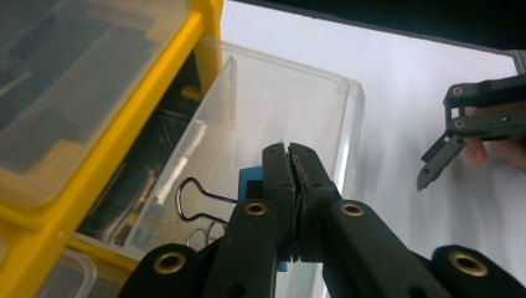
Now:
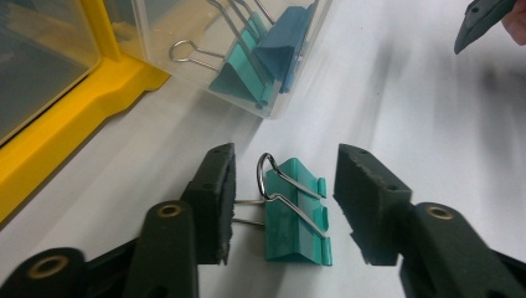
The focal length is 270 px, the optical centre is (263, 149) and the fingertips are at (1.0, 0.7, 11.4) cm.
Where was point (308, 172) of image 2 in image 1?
out of view
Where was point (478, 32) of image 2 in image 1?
[435, 171]
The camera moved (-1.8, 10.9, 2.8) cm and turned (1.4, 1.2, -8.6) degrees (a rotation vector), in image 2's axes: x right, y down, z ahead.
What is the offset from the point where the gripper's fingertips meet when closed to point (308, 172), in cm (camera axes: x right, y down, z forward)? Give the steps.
Match in image 1: out of view, so can't triangulate
Depth by eye ≈ 13.1 cm
Right of the camera = (x − centre x) × depth ÷ focal length = (308 − 263) × 13.1 ÷ 270 = 2.2 cm
Down from the camera = (y − centre y) × depth ÷ focal length = (172 − 149) × 13.1 ÷ 270 = 1.1 cm
From the fingertips = (right, down, depth) − fingertips = (2.2, 1.1, 13.1) − (1.0, 0.7, 11.4) = (1.2, 0.4, 1.7) cm
Would the fingertips close on that exact spot? no
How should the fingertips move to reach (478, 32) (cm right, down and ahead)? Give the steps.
Match in image 1: (435, 171)
Lens distortion: small
With the camera's turn undone = (435, 171) rotated by (-1.4, -1.2, 8.6) degrees = (422, 202)
Parallax in y = 202 − 32 = 170 px
Pixels from centre = 202 − 149 = 53 px
Depth = (focal length × move down − pixels from centre × move ahead) ÷ parallax = (270 × 10.9 − 53 × 2.8) ÷ 170 = (2943 − 148.4) ÷ 170 = 2794.6 ÷ 170 = 16.4 cm
Right of the camera = (x − centre x) × depth ÷ focal length = (478 − 263) × 16.4 ÷ 270 = 13.1 cm
Down from the camera = (y − centre y) × depth ÷ focal length = (32 − 149) × 16.4 ÷ 270 = -7.1 cm
From the fingertips = (right, down, depth) − fingertips = (13.1, -7.1, 16.4) − (1.0, 0.7, 11.4) = (12.1, -7.8, 5.0) cm
Would the fingertips close on that exact spot? no
